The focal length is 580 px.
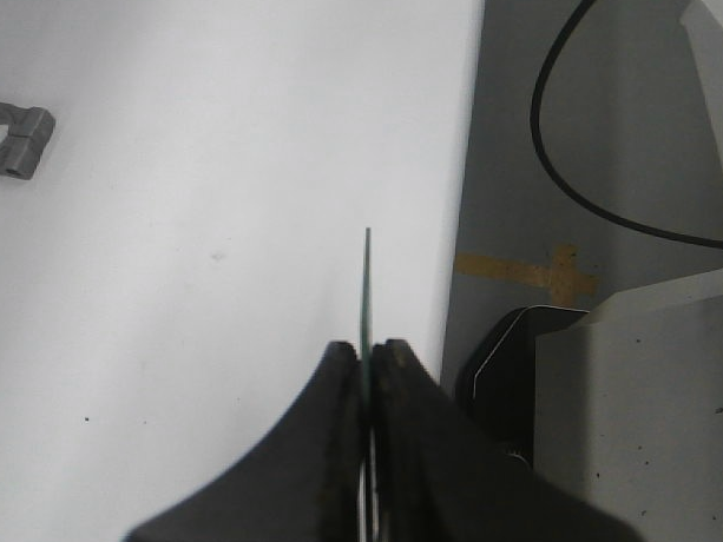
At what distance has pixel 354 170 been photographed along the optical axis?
0.294 metres

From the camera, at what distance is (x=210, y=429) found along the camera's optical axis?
0.249 m

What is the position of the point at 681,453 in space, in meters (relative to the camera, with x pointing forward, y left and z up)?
(0.515, -0.279, -0.159)

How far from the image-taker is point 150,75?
0.320 metres

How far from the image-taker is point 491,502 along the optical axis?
6.5 cm

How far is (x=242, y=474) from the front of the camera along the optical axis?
72 millimetres

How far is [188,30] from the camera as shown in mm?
332

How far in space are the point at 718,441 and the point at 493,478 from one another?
1.652 feet

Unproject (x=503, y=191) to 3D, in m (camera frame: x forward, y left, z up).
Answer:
(1.159, -0.285, 0.160)

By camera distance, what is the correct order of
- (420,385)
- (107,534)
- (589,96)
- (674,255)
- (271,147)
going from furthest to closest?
1. (589,96)
2. (674,255)
3. (271,147)
4. (107,534)
5. (420,385)

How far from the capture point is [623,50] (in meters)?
1.277

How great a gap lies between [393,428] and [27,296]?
241 mm

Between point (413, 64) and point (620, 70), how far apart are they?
1130 mm

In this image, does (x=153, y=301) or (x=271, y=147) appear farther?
(x=271, y=147)

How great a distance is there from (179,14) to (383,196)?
170 millimetres

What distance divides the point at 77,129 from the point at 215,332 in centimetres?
14.0

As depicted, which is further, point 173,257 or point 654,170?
point 654,170

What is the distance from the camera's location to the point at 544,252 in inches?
43.66

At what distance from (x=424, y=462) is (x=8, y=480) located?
235 millimetres

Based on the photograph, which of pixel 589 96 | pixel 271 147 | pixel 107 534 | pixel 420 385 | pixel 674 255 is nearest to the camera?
pixel 420 385

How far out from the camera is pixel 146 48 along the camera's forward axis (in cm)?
32.7

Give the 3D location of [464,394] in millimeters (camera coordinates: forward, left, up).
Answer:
(916, -161, -193)

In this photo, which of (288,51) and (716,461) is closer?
(288,51)
